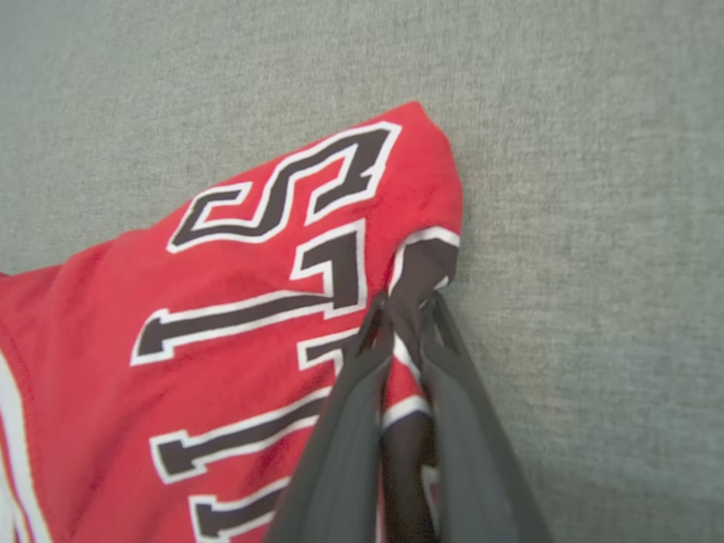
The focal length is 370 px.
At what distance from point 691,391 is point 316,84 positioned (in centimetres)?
14.3

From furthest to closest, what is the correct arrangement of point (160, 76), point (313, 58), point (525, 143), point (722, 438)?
1. point (160, 76)
2. point (313, 58)
3. point (525, 143)
4. point (722, 438)

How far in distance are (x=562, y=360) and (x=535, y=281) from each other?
0.021 metres

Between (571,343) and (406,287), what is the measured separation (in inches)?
1.74

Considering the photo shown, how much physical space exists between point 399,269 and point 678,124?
0.081 meters

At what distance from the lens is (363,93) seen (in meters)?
0.125

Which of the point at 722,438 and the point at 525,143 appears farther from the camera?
the point at 525,143

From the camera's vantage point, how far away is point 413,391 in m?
0.073

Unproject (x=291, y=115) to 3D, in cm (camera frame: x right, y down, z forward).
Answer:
(-2.5, -5.6, 13.5)

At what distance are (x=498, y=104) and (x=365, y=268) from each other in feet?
0.208

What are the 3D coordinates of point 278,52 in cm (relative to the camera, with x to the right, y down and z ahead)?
(-3.2, -8.5, 14.4)

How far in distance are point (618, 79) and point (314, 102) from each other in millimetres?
95

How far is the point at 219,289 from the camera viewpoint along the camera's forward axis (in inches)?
3.88

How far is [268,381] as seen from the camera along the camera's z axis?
9.5cm

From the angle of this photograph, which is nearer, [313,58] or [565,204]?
[565,204]

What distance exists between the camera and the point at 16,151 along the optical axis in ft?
0.706

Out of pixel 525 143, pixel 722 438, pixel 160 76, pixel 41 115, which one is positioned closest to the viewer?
pixel 722 438

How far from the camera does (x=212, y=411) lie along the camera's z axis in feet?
0.312

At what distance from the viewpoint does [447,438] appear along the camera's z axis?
0.202 ft

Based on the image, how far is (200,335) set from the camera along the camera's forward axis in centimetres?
9.8

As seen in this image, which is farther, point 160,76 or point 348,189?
point 160,76

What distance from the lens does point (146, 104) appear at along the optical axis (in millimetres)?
171

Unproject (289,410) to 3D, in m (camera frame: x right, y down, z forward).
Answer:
(-0.018, 0.035, 0.094)
